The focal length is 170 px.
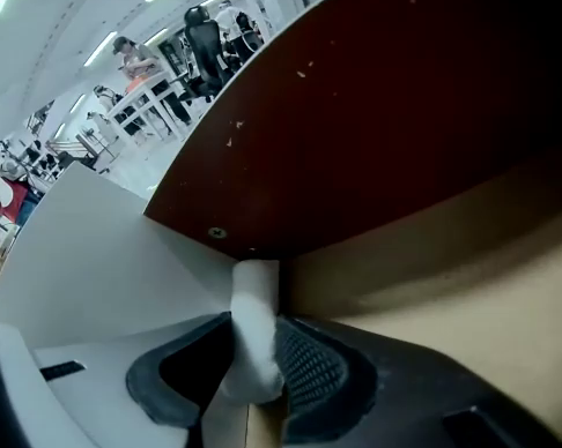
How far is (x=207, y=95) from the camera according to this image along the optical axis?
59.35 inches

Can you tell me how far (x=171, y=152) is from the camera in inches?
64.83

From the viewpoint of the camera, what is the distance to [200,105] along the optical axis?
2107 millimetres

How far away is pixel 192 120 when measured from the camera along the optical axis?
6.926 feet

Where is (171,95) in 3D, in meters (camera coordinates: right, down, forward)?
(-1.337, -1.690, 1.669)

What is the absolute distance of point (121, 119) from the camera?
1.542m

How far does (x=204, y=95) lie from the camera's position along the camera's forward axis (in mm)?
1483

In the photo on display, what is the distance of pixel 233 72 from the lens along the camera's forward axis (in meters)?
1.483

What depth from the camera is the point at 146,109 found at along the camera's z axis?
1.465 metres

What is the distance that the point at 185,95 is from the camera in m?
1.436

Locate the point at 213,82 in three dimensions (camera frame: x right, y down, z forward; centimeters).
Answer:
(-62.3, -142.9, 137.6)
